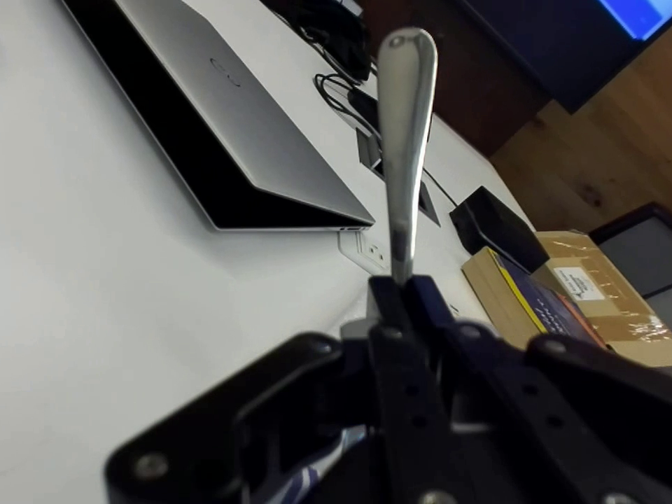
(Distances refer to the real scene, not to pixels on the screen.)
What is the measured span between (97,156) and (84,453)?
0.20m

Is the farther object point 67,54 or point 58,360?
point 67,54

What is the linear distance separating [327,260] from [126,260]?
0.681 ft

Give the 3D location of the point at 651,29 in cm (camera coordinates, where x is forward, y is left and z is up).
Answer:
(159.8, -93.6, 66.3)

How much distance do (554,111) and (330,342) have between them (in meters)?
2.31

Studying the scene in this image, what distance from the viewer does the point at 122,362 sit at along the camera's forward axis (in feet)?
0.74

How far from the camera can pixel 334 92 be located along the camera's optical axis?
3.121 ft

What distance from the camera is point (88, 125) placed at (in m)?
0.33

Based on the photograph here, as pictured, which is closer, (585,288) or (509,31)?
(585,288)

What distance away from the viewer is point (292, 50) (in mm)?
965

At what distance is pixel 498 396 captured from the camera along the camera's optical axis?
0.10m

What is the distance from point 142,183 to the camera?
331 mm

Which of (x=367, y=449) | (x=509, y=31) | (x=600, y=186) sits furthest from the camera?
(x=600, y=186)

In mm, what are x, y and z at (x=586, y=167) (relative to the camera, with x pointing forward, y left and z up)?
(2291, -1075, 364)

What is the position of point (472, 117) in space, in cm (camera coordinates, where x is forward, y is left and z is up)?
(191.2, -49.3, 49.0)

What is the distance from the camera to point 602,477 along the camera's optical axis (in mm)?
76

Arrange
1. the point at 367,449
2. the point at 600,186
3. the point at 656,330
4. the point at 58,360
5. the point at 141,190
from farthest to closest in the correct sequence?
the point at 600,186 → the point at 656,330 → the point at 141,190 → the point at 58,360 → the point at 367,449

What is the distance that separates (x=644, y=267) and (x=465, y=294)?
1.25 m

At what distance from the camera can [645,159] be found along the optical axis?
7.345 feet

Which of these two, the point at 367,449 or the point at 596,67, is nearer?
the point at 367,449

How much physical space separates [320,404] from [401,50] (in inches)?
4.51

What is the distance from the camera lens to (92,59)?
401 mm

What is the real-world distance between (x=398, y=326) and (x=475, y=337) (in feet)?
0.06
